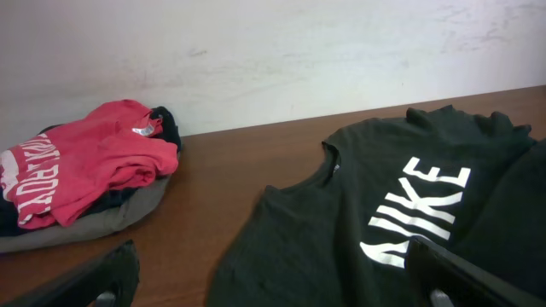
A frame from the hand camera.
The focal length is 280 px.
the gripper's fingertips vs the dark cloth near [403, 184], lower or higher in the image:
lower
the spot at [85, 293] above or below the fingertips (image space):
below
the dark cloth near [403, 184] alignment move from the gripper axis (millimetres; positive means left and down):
(-188, 145)
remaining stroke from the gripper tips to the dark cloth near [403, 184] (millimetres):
272
